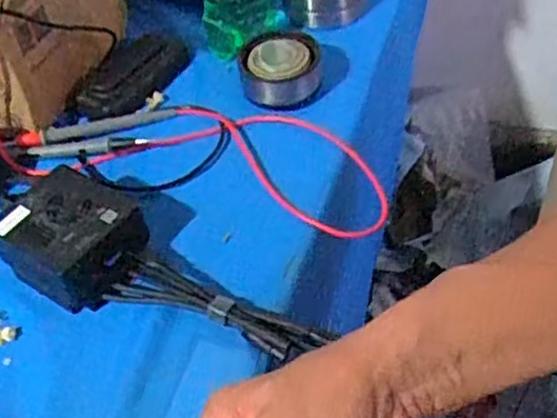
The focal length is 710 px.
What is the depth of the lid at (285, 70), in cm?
59.2
